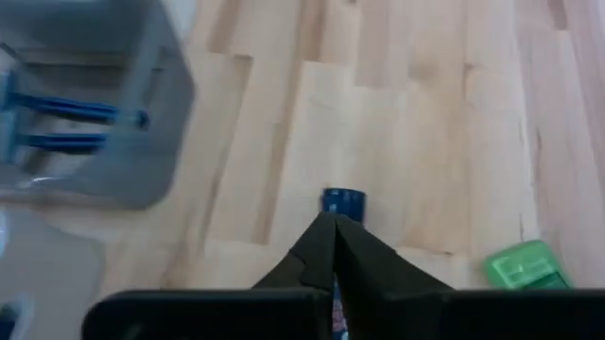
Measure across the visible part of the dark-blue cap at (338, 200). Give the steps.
Actual size: about 2.9 cm
Endpoints: (322, 195), (364, 208)
Size in pixels = sqrt((364 - 322)^2 + (208 - 195)^2) = 44 px
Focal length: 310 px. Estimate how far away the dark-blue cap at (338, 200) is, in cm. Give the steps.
Depth = focal length * actual size / size in pixels = 310 * 2.9 / 44 = 20.4 cm
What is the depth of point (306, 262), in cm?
6.9
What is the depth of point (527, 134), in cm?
22.6
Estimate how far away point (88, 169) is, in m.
0.157
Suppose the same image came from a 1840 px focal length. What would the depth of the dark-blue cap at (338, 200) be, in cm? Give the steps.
Depth = focal length * actual size / size in pixels = 1840 * 2.9 / 44 = 121.3 cm
